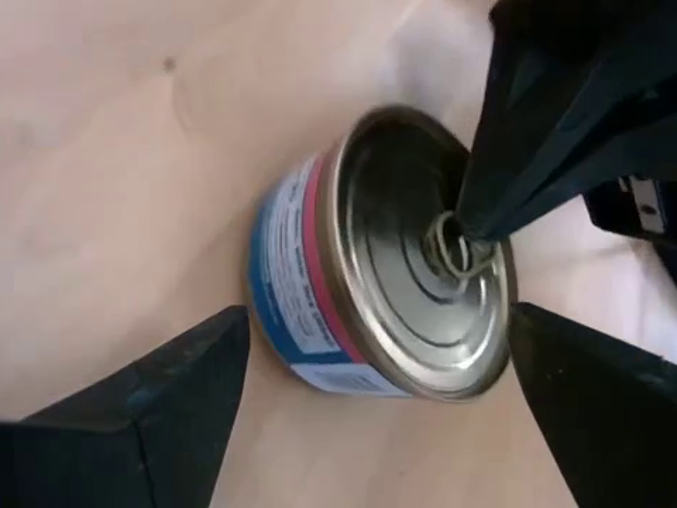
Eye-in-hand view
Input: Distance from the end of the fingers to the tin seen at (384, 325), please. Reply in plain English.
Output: Straight-line range from the fingertips to the tin seen at (384, 325): 0.9 cm.
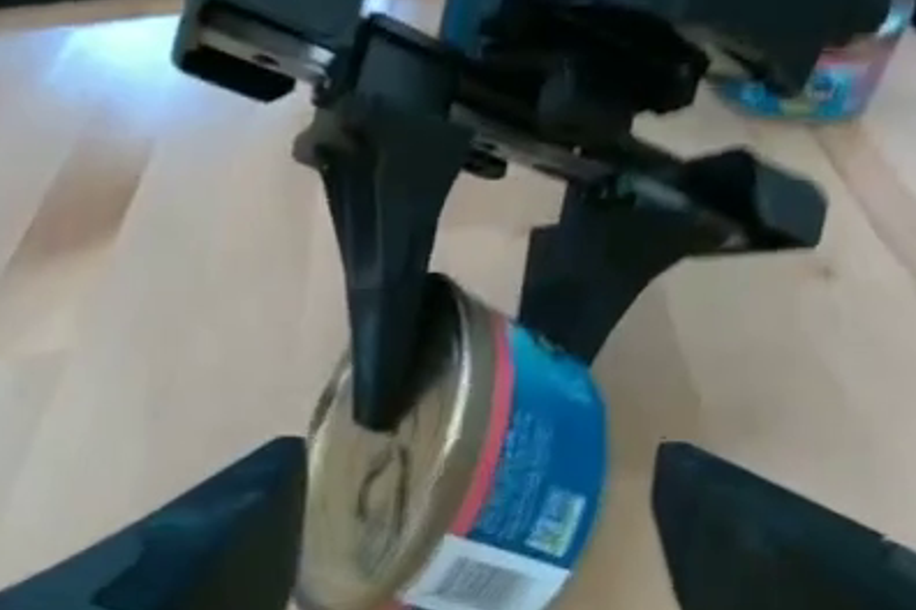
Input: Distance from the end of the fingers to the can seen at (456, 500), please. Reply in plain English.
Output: Straight-line range from the fingertips to the can seen at (456, 500): 4.0 cm.
